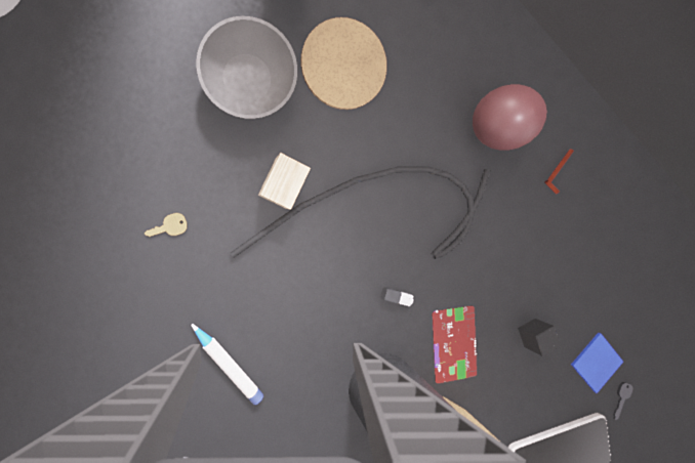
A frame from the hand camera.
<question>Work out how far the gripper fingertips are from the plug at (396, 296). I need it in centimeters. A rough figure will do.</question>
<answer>The plug at (396, 296) is 25 cm away.</answer>
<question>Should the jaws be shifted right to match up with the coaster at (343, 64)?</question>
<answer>yes</answer>
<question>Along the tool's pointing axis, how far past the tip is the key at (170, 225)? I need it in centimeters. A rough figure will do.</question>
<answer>Roughly 19 cm.</answer>
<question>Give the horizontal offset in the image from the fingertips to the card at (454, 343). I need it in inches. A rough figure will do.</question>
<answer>8 in right or so.</answer>
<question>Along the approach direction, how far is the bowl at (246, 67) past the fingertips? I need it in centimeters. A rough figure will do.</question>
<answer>That'd be 23 cm.</answer>
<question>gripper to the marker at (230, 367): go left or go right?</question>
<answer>Left!</answer>
